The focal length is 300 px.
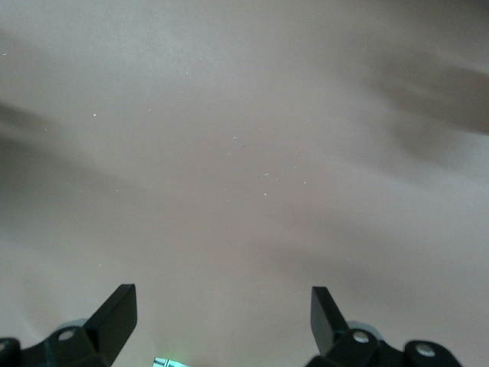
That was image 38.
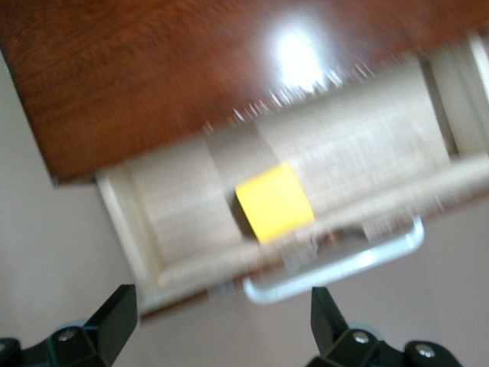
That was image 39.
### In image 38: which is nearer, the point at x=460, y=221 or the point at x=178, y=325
The closer one is the point at x=460, y=221.

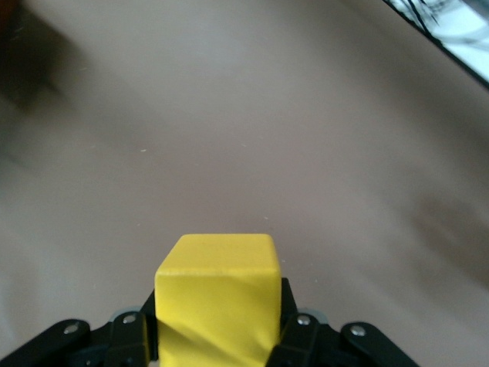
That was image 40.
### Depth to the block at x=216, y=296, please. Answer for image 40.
Somewhere near 128 millimeters.

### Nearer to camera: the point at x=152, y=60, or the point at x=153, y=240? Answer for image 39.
The point at x=152, y=60 sits closer.

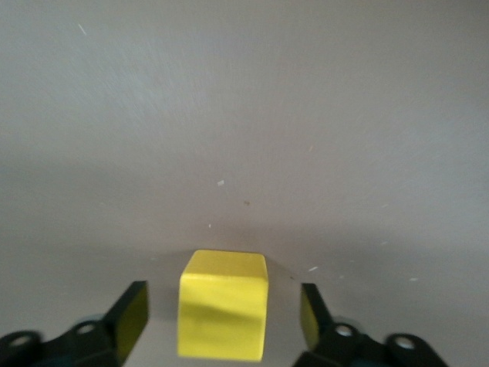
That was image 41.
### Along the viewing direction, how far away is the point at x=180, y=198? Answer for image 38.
Maybe 580 millimeters.

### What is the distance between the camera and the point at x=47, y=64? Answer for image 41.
Roughly 202 millimeters.

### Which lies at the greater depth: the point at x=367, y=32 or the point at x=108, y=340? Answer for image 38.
The point at x=367, y=32 sits farther back.

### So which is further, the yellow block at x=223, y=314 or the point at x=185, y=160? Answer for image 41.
Farther: the point at x=185, y=160

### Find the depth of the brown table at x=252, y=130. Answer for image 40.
The brown table at x=252, y=130 sits about 539 millimeters away.

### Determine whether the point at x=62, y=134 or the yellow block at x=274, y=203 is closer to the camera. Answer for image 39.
The closer one is the point at x=62, y=134.

